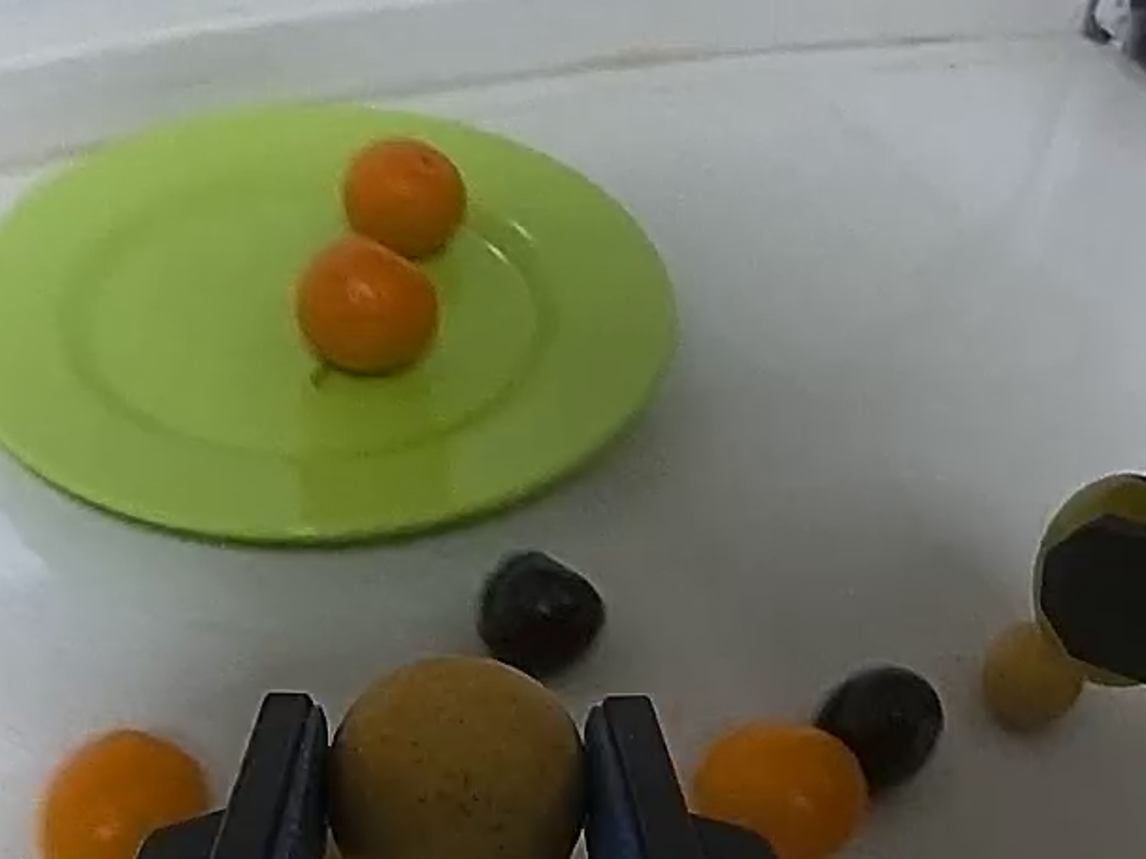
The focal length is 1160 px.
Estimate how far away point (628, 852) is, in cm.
9.8
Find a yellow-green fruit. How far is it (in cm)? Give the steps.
Location: (451, 758)
Edge pixels: (330, 793), (581, 793)
Size in pixels = 581 - 330 = 251 px
Physical size: about 2.5 cm
Distance = focal length * physical size / size in pixels = 1160 * 2.5 / 251 = 11.6 cm
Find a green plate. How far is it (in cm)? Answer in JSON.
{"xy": [127, 334], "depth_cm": 34.2}
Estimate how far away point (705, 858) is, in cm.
9.5
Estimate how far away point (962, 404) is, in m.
0.35
